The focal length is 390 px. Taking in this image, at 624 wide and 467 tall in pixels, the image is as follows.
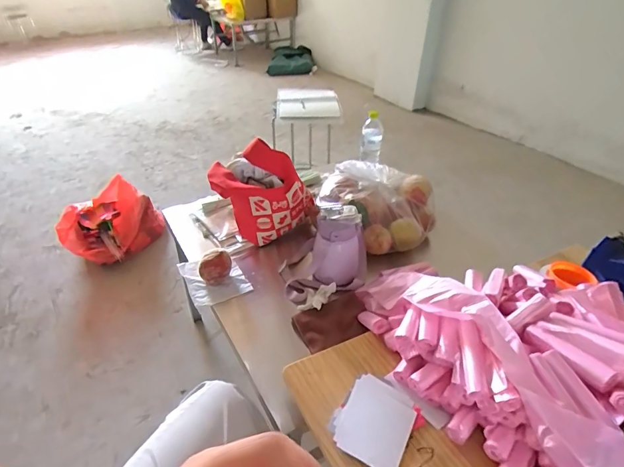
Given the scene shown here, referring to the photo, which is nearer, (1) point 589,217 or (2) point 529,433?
(2) point 529,433

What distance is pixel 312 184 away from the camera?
129.1 cm

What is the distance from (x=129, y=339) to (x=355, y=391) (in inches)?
42.24

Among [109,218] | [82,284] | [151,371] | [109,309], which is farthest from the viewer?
[109,218]

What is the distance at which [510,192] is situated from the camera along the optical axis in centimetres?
216.6

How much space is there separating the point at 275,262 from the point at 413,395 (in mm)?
473

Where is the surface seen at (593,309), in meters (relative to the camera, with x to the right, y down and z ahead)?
(0.443, 0.121, 0.670)

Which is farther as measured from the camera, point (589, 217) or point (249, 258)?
point (589, 217)

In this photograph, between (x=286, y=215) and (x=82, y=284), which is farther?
(x=82, y=284)

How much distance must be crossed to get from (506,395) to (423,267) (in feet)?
1.35

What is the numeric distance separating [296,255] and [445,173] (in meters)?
1.52

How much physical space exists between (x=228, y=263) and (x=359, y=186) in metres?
0.38

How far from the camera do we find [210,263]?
2.891 ft

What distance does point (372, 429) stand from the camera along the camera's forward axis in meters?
0.59

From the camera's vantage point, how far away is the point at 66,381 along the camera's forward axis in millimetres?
1265

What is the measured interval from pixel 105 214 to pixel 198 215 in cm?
93.2

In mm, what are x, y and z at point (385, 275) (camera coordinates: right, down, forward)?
(163, 95, 913)

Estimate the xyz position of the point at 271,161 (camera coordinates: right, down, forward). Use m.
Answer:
(-0.108, -0.188, 1.023)

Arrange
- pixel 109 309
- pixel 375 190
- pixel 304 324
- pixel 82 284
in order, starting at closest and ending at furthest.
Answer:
pixel 304 324, pixel 375 190, pixel 109 309, pixel 82 284

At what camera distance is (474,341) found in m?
0.62

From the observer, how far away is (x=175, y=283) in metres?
1.61

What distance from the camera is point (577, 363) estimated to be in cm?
58.1

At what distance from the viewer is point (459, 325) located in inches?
25.56
